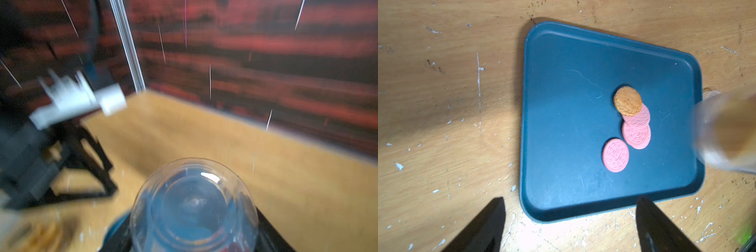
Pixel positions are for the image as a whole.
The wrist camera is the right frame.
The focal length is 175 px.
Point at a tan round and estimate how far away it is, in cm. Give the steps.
Position in the image: (628, 100)
Opposite edges: (618, 89), (637, 113)
Size in pixels = √((637 − 618)² + (113 − 89)²) = 31 px
True size ≈ 4.2 cm
Distance from the camera = focal length × true size / size in pixels = 175 × 4.2 / 31 = 23.7 cm
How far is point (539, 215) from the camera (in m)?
0.202
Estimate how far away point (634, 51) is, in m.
0.271
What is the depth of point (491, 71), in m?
0.196
